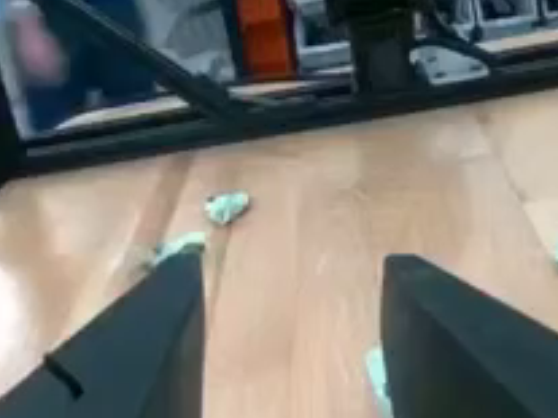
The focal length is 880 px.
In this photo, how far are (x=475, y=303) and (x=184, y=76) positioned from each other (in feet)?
2.396

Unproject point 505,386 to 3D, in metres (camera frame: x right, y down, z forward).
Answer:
(0.018, 0.014, 0.074)

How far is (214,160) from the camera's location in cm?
74.9

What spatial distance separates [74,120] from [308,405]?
23.57 inches

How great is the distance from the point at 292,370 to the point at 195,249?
17.1 centimetres

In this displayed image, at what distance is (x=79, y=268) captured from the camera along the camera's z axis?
23.37 inches

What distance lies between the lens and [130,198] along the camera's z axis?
0.698 meters

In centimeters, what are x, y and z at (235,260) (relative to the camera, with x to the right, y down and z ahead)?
(-2.9, 3.2, 55.3)

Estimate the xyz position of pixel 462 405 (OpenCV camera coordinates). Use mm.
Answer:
(16, 18, 82)

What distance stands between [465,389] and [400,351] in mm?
18

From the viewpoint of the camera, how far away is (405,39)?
73.7 cm

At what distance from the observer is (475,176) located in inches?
23.69

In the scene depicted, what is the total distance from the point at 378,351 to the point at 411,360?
1.113 feet

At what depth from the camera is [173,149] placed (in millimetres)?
799

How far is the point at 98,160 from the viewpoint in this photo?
0.809 m

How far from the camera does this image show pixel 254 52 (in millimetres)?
3545

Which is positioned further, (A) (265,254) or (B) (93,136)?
(B) (93,136)

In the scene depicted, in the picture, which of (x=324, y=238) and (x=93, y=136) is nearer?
(x=324, y=238)

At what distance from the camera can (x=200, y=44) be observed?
3.745 metres

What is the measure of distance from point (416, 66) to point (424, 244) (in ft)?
0.914
